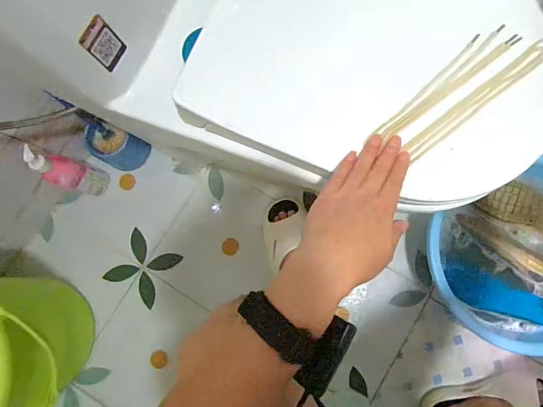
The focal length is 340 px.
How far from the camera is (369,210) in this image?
32.6 centimetres

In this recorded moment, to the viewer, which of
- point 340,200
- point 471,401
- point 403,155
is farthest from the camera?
point 471,401

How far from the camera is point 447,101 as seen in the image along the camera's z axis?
383 mm

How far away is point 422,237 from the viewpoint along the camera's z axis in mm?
771

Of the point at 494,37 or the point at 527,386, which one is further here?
the point at 527,386

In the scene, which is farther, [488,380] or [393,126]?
[488,380]

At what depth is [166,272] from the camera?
2.776 ft

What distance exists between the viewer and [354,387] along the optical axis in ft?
2.48

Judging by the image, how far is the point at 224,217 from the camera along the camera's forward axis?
2.845ft

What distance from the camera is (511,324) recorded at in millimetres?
673

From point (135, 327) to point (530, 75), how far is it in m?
0.89

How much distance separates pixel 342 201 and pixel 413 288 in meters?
0.56

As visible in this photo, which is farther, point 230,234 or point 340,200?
point 230,234

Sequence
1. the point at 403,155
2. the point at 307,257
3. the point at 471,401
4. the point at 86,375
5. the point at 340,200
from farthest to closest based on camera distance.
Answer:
the point at 86,375
the point at 471,401
the point at 403,155
the point at 340,200
the point at 307,257

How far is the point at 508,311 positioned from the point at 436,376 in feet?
0.70

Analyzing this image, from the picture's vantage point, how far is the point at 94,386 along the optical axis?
0.80m

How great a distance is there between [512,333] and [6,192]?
1.07 meters

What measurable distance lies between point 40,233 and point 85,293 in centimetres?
19.6

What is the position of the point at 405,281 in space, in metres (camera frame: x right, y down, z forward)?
(0.314, 0.183, 0.784)

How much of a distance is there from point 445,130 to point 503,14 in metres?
0.18

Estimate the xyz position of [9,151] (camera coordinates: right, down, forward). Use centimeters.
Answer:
(-53.5, -10.6, 74.0)

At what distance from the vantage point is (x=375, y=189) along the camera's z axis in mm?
343

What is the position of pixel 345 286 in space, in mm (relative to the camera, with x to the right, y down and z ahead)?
(63, 70, 287)
